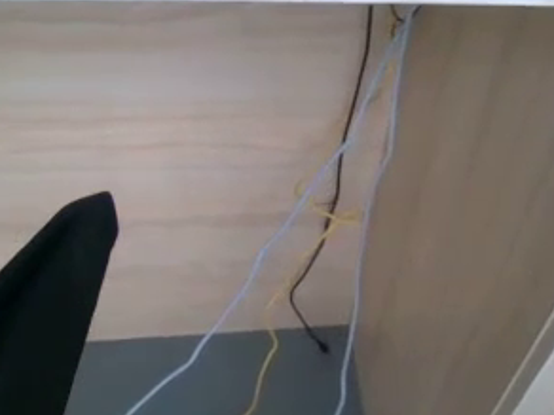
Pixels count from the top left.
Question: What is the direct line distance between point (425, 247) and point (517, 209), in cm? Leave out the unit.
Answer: 22.9

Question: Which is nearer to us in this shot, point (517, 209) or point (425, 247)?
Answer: point (517, 209)

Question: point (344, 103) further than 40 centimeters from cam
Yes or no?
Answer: yes

